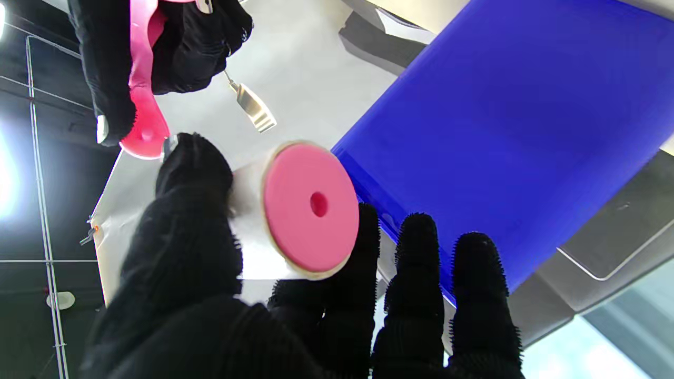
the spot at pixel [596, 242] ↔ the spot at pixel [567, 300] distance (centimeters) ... 8.5
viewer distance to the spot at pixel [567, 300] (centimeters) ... 37.4
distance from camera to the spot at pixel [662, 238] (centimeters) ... 34.1
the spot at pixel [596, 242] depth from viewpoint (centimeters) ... 37.3
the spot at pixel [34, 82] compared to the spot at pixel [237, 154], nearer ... spot at pixel [237, 154]
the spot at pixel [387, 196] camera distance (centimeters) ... 27.1
